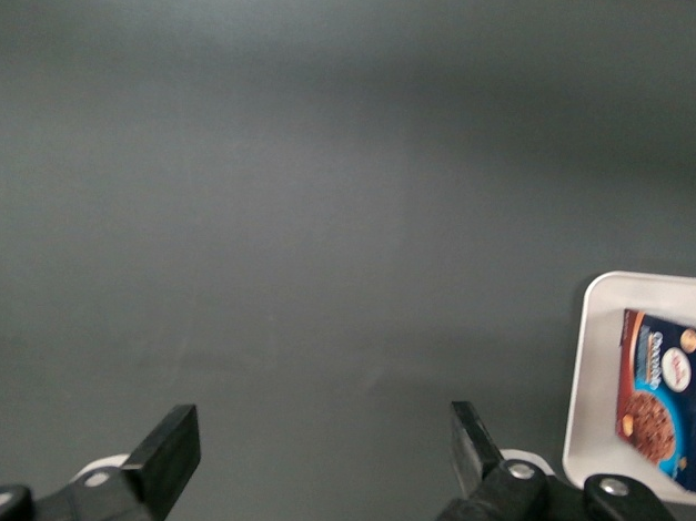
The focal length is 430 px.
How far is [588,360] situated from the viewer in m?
0.489

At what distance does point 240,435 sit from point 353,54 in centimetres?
47.5

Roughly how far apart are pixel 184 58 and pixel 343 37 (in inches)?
7.30

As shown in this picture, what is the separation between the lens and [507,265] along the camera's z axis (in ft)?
1.632

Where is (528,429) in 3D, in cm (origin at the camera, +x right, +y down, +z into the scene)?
(21.5, 20.1, 50.5)

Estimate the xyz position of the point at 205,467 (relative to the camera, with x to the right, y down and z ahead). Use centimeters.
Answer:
(-17.8, 26.0, 53.6)

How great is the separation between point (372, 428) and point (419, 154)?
0.333 metres

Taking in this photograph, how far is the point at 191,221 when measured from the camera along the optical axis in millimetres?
512

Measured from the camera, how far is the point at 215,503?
0.540m

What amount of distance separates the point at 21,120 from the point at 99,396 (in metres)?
0.345

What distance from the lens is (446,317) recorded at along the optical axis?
19.92 inches

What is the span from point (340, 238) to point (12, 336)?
1.395ft

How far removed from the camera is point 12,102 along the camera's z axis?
0.514 meters

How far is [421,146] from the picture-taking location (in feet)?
1.622

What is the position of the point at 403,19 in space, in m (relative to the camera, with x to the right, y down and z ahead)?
(0.063, -0.273, 0.487)

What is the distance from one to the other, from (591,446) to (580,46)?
456mm

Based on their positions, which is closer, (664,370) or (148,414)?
(664,370)

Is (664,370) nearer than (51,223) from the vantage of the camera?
Yes

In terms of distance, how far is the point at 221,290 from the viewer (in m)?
0.517

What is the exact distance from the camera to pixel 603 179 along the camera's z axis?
0.484 metres

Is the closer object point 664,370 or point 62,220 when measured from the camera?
point 664,370
